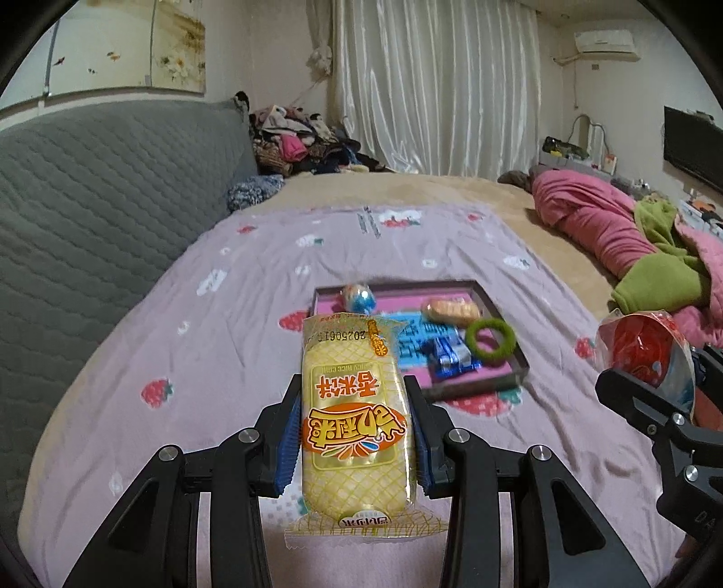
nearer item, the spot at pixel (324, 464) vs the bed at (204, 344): The spot at pixel (324, 464).
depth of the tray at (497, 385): 33.4 centimetres.
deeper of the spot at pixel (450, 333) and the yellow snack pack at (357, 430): The spot at pixel (450, 333).
